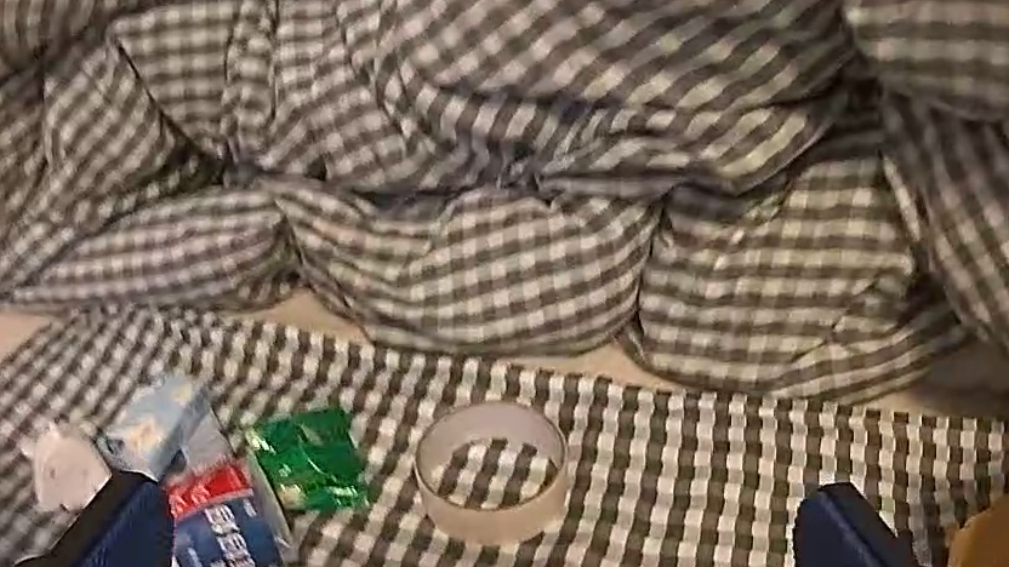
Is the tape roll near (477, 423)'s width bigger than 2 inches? Yes
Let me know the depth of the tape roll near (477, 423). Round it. 43 centimetres
